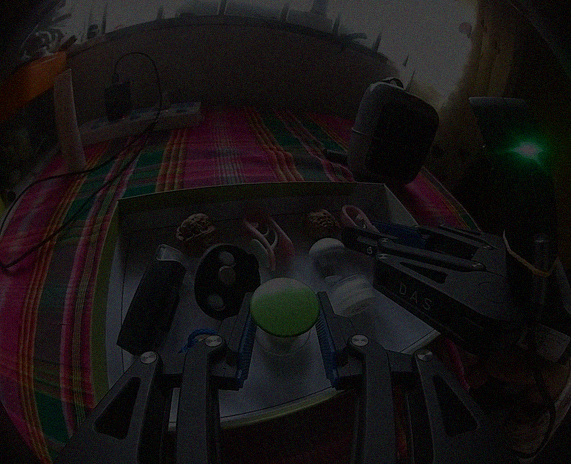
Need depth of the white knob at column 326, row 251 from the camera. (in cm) 14.9 cm.
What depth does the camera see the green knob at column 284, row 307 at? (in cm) 9.9 cm.
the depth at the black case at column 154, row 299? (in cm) 9.6 cm.
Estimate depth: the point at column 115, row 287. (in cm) 10.6 cm.
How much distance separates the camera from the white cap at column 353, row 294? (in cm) 12.2 cm.
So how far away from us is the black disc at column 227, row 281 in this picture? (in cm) 11.9 cm.
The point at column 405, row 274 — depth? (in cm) 8.7 cm.
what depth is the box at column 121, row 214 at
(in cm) 12.9 cm.
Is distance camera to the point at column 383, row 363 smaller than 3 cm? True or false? False.
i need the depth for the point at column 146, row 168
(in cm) 20.6 cm.
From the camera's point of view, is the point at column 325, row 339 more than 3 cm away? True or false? True.
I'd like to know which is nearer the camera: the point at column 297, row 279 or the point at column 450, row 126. The point at column 297, row 279.
